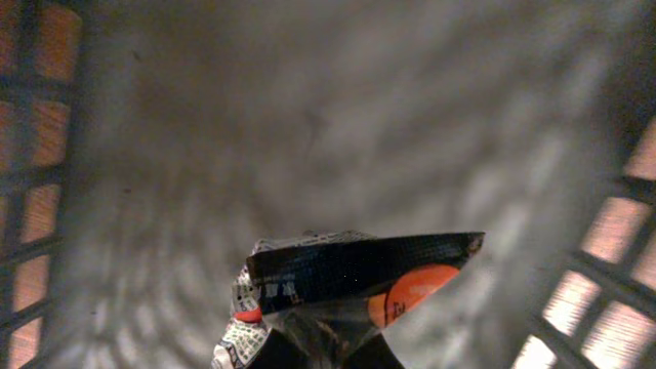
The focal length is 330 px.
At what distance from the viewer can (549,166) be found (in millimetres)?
153

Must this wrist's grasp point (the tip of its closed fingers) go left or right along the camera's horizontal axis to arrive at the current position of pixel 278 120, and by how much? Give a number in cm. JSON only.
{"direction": "left", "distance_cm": 2.2}

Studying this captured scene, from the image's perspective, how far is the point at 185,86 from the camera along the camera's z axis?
0.493 ft

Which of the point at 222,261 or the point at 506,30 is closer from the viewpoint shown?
the point at 506,30

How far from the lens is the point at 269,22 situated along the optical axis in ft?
0.46

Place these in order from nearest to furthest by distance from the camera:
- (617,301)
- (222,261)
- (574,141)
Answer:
(617,301)
(574,141)
(222,261)

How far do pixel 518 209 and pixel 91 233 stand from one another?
0.697ft

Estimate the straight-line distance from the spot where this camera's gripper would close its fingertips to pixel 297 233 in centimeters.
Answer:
7.5

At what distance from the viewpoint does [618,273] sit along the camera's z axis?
127mm

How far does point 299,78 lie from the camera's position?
0.15 m

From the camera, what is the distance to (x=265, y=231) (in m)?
0.17

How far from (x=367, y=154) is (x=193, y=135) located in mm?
82

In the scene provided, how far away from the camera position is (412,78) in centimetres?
14.4

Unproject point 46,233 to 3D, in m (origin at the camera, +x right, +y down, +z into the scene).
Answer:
(-0.128, 0.022, 0.150)

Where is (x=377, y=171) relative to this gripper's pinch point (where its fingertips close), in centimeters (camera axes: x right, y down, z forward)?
(2.4, -4.0, 6.2)

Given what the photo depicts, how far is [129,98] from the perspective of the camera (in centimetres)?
15.2

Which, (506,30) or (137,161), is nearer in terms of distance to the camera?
(506,30)

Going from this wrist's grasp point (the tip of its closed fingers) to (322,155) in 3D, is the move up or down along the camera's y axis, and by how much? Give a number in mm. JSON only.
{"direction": "up", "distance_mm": 48}

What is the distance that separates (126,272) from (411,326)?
156mm

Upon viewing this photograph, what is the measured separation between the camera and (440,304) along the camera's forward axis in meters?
0.17

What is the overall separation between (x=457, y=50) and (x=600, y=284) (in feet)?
0.37

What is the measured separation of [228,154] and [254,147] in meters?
0.01

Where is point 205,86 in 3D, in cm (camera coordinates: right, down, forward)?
(-5.6, -4.5, 15.0)

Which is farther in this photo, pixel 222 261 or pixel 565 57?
pixel 222 261

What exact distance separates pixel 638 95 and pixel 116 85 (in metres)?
0.22

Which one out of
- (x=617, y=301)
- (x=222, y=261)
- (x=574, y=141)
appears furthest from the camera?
(x=222, y=261)

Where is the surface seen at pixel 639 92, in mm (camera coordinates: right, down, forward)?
(127, -38, 135)
